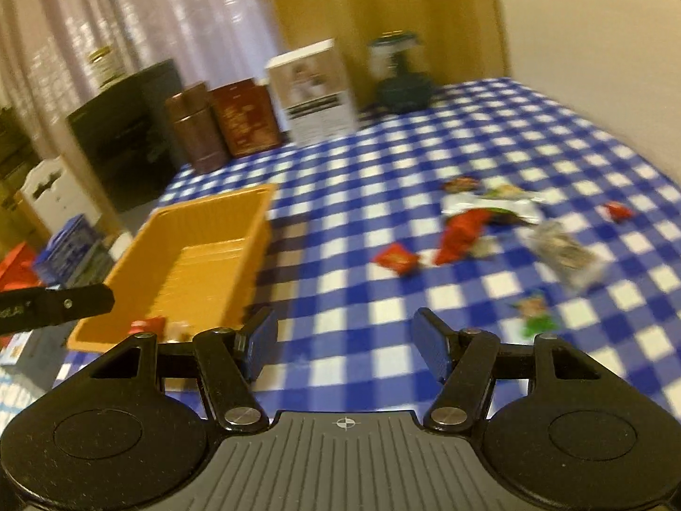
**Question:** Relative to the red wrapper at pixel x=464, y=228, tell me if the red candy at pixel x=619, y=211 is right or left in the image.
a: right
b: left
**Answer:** a: right

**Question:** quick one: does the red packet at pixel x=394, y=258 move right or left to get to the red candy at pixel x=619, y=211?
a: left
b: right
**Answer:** b: right

